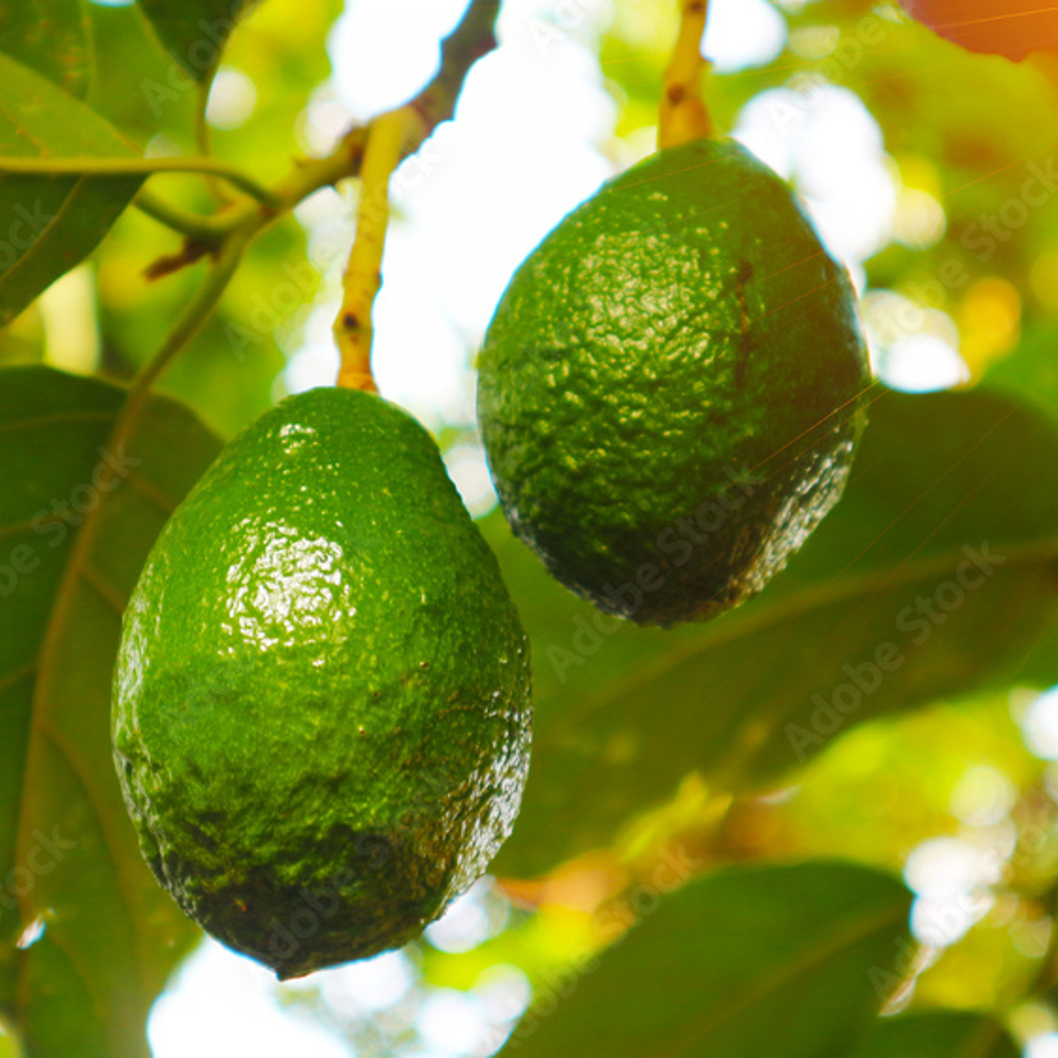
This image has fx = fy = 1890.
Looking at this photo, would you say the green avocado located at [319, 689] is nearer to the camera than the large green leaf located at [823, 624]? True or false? True.
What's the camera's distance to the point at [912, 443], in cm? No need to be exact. ~42 cm.
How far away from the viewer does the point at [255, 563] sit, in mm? ~292 mm.
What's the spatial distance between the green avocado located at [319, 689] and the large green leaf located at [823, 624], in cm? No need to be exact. ~19 cm.
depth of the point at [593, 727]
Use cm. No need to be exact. ~45 cm.
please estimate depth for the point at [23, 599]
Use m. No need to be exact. ~0.41 m.
